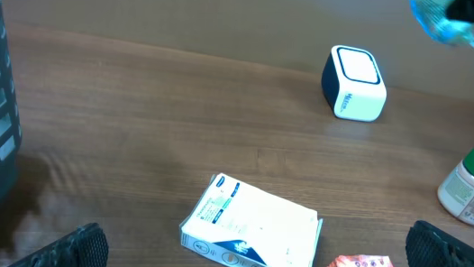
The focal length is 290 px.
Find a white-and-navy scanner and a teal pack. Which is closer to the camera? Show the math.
White-and-navy scanner: pixel (356, 82), depth: about 48.3 cm
Teal pack: pixel (433, 8), depth: about 32.5 cm
Comparison: 32.5 < 48.3
Answer: teal pack
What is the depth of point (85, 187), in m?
0.285
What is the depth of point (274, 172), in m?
0.363
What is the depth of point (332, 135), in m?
0.458
